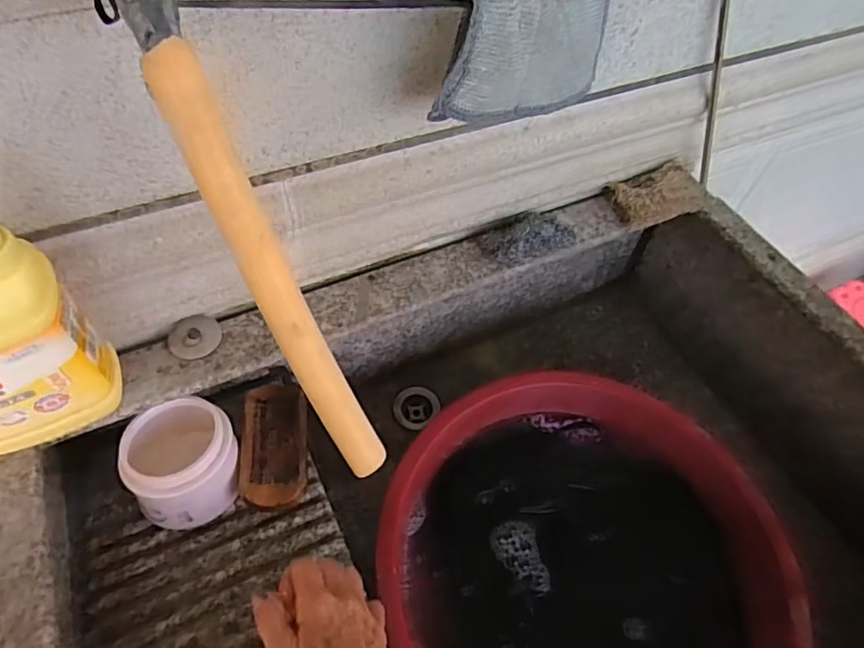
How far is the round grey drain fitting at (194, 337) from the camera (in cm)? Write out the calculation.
Edges: (166, 338), (222, 338)
Physical size ~ 5.2 cm
Size in pixels = 222 - 166 = 56 px
Focal length ~ 580 px
Distance from the camera = focal length * physical size / size in pixels = 580 * 5.2 / 56 = 53.9 cm
